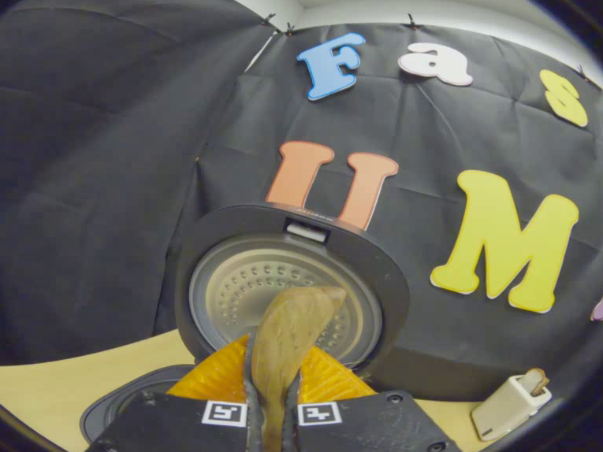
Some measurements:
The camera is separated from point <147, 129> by 65 cm.
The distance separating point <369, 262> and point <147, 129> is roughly 80 cm.
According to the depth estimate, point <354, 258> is 14 cm from the camera.
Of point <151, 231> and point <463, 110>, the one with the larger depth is point <151, 231>.
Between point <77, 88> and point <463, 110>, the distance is 128 cm.
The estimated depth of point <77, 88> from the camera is 55 cm.
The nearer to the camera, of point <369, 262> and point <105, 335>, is point <369, 262>.
